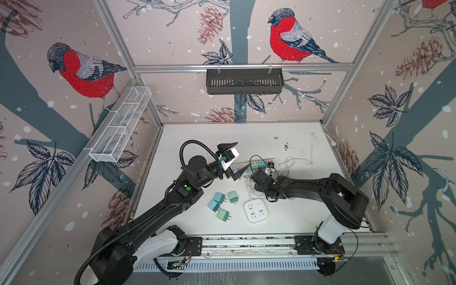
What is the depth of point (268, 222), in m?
0.813
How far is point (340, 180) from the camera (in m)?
0.497
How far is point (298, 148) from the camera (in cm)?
108.2
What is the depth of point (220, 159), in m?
0.544
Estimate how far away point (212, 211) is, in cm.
84.5
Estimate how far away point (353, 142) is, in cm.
97.0
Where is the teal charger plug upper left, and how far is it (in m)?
(220, 197), 0.861 m
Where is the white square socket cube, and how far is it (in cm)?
(256, 209), 82.4 cm
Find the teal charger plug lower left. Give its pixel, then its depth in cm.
(214, 206), 84.0 cm
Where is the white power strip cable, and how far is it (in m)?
(333, 143), 1.144 m
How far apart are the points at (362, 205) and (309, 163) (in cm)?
51.7
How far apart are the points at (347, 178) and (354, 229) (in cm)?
65.5
